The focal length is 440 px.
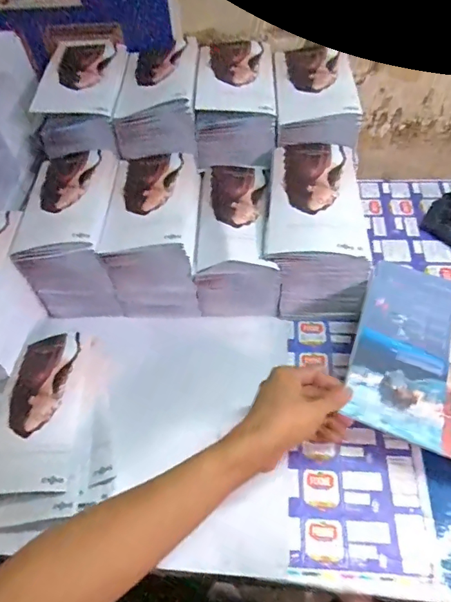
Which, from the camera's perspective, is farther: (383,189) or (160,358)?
(383,189)

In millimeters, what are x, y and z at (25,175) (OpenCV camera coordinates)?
(-301, -189, 656)

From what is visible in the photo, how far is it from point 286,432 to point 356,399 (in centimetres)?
10.0

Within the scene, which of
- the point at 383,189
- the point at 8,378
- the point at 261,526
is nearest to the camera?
the point at 261,526

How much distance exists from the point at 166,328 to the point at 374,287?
274 mm

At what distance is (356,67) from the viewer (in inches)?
26.54

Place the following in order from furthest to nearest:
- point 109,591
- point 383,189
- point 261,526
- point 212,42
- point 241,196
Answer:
1. point 383,189
2. point 212,42
3. point 241,196
4. point 261,526
5. point 109,591

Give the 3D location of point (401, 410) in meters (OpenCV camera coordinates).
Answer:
(0.177, 0.111, 0.438)

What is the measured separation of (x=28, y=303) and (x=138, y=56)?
0.396 metres

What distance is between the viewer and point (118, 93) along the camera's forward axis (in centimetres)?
58.4

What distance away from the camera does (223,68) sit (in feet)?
1.949

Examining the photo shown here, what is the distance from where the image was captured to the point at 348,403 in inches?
17.07

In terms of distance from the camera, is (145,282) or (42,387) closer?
(42,387)

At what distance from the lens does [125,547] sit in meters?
0.340

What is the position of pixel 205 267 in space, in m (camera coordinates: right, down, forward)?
(-0.024, -0.040, 0.521)

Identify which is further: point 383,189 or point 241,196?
point 383,189

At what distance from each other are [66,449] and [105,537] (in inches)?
5.13

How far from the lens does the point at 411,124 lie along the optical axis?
2.422 feet

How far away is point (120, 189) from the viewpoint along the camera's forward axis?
57.0cm

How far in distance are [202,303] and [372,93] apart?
44.7cm

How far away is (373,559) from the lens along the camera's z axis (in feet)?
1.372

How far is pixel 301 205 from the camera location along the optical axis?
1.712 feet

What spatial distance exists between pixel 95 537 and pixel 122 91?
525 mm
